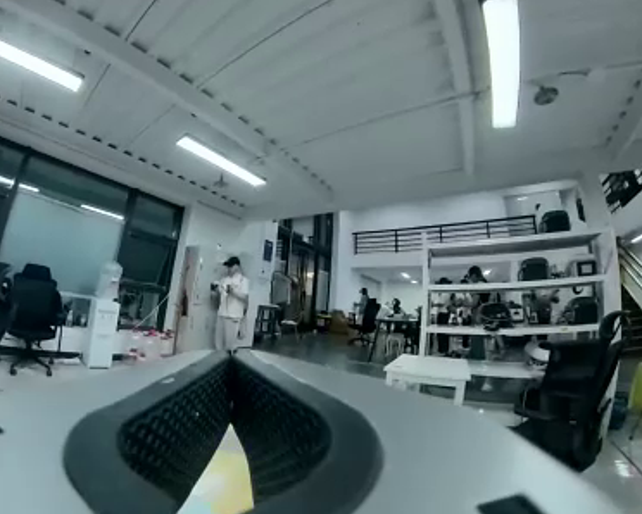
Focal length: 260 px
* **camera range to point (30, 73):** 4.3 feet
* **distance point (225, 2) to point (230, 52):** 1.7 feet
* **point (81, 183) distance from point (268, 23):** 13.6 feet
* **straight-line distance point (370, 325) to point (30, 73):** 23.6 feet
